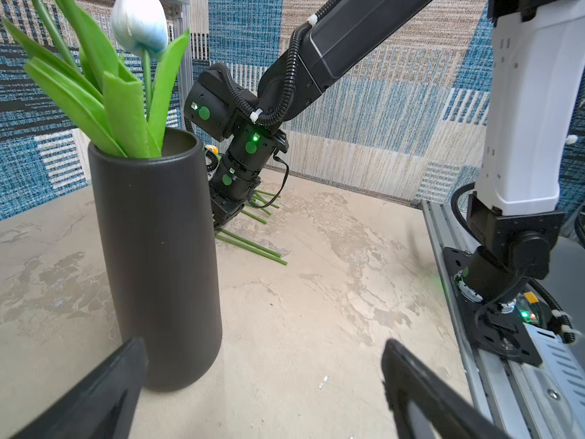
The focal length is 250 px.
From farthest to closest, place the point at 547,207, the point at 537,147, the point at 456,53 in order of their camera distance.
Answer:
the point at 456,53
the point at 547,207
the point at 537,147

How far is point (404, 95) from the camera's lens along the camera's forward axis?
590mm

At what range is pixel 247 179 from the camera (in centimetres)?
34.3

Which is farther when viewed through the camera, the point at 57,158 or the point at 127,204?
the point at 57,158

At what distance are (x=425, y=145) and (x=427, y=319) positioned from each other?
0.41m

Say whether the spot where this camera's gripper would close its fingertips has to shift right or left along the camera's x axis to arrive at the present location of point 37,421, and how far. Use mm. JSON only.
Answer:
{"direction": "left", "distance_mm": 46}

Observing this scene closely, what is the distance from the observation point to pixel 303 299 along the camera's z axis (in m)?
0.35

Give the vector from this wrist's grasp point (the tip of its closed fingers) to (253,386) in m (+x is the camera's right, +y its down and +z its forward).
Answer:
(-0.027, 0.108, 0.153)

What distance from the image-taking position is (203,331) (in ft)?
0.69

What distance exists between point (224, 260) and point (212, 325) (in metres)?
0.17

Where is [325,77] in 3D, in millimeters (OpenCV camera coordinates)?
(34, -144, 269)

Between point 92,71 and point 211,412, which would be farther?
point 211,412

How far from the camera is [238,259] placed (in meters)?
0.39

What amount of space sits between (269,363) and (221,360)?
0.171 ft

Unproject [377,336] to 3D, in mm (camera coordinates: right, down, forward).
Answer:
(101, 134, 325)

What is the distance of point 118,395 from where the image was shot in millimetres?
70

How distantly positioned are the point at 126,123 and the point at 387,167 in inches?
25.63

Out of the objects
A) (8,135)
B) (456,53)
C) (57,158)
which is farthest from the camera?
(456,53)

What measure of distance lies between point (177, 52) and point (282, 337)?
0.939 ft

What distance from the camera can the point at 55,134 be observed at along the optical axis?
1.445 ft

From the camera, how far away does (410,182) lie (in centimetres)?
67.4

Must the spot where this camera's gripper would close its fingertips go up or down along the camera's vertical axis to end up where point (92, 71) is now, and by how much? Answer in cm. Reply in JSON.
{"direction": "up", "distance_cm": 12.7}

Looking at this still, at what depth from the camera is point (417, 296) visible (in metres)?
0.40

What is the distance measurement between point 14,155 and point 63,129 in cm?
9.8

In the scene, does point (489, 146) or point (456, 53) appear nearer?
point (489, 146)

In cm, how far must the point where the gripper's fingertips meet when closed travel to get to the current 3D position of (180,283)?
10.2

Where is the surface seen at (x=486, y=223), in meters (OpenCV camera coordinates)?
(0.230, 0.003, 0.330)
